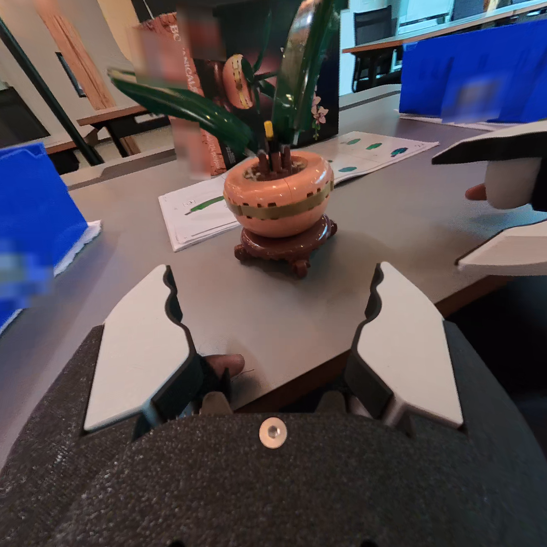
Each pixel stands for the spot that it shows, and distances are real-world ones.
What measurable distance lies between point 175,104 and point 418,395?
16.6 cm

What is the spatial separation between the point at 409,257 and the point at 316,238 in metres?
0.075

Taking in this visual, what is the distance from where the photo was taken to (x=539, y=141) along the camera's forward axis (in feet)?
0.469

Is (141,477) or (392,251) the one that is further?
(392,251)

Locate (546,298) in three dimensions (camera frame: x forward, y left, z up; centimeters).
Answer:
(16.8, -19.9, -1.8)

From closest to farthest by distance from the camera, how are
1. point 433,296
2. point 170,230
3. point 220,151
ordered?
1. point 433,296
2. point 170,230
3. point 220,151

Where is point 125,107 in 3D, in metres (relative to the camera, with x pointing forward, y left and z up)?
(1.373, 0.885, 0.991)

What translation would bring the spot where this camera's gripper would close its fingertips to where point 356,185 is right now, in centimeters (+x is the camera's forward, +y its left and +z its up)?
(14.0, -10.3, 10.1)

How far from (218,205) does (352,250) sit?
192 mm

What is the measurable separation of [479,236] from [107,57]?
4.565 metres

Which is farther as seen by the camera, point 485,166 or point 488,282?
point 485,166

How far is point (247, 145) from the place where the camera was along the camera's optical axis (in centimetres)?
14.2

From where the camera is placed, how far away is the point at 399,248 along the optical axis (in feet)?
0.620

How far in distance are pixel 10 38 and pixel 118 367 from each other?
175.7 centimetres

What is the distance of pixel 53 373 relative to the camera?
0.156 m

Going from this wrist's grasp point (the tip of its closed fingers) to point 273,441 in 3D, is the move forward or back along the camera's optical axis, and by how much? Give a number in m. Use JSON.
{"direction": "back", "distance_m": 0.092}

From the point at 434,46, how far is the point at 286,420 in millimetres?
555

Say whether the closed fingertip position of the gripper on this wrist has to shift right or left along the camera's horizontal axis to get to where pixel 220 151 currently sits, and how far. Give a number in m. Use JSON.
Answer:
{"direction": "left", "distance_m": 0.089}

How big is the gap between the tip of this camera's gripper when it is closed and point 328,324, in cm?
5.5

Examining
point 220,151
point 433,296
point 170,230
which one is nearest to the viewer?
point 433,296

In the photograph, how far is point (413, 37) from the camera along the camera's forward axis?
68.81 inches

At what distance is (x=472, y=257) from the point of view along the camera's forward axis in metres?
0.110

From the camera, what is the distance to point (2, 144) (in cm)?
195.7

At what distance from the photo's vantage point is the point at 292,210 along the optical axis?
14.7 cm

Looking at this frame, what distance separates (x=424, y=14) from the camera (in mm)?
4061

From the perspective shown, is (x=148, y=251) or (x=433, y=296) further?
(x=148, y=251)

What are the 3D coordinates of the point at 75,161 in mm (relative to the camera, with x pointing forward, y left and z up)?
(1494, 1286, 728)
